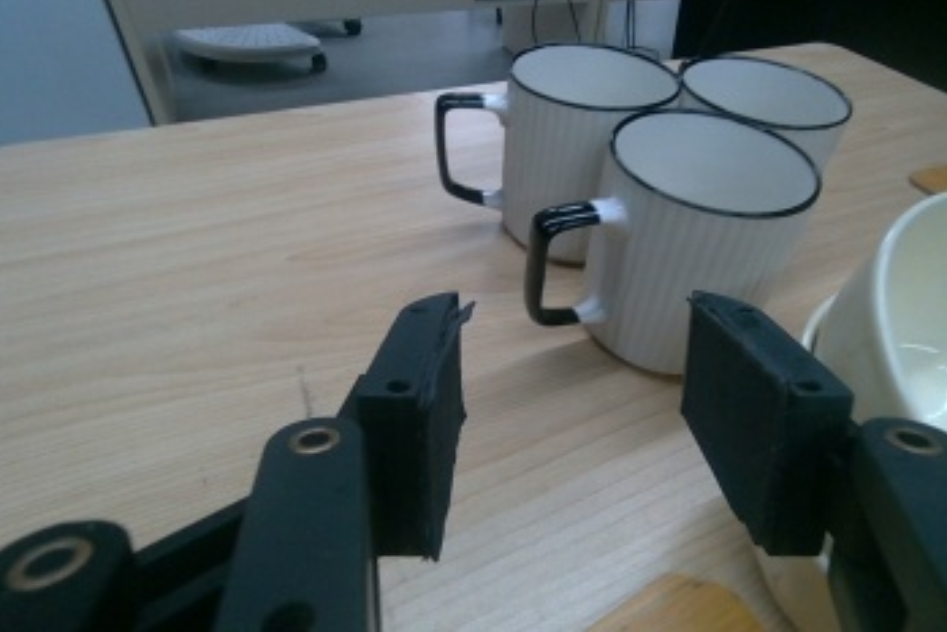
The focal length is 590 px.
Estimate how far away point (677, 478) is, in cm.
24.0
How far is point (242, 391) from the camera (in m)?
0.255
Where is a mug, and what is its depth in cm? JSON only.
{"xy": [582, 85], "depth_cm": 33.3}
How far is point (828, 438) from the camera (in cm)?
7.0
